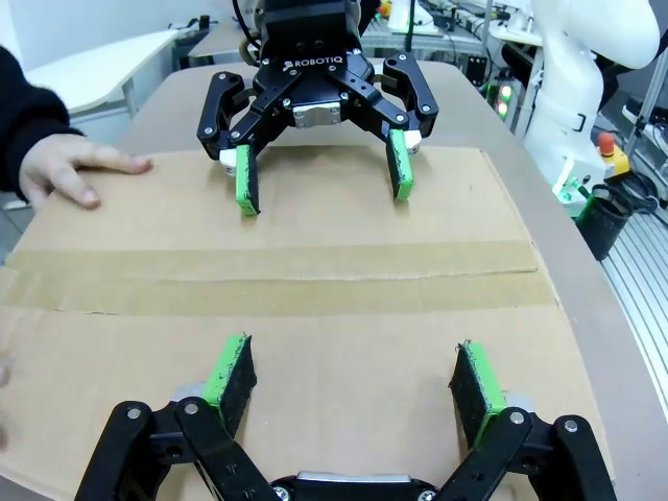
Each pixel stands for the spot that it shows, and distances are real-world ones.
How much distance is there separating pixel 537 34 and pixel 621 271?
4.482 feet

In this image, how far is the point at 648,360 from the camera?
386 mm

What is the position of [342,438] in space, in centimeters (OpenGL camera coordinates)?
(0.3, -6.6, -12.6)

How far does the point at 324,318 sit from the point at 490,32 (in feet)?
5.37

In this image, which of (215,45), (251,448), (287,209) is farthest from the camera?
(215,45)

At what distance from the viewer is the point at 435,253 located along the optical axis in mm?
200

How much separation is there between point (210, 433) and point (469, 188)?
0.699 feet

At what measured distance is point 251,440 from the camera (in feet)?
0.41

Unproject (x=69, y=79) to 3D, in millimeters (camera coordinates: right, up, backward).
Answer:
(-742, 496, -792)

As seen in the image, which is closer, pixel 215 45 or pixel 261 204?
pixel 261 204

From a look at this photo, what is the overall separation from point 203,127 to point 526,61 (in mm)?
1818

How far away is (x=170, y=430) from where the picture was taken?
0.09 meters

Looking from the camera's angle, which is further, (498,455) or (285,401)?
(285,401)

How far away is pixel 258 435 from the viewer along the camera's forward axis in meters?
0.13

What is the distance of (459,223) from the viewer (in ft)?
0.70

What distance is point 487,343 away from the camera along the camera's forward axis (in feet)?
0.53

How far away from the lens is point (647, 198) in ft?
2.03

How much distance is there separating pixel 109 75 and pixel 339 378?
0.97 meters

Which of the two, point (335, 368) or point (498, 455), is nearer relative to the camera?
point (498, 455)

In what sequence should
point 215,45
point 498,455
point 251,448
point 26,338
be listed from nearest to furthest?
point 498,455 → point 251,448 → point 26,338 → point 215,45

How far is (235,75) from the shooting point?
0.771ft

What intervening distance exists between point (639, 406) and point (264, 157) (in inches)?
14.40

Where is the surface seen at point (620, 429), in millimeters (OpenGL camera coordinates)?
(226, -136, -213)
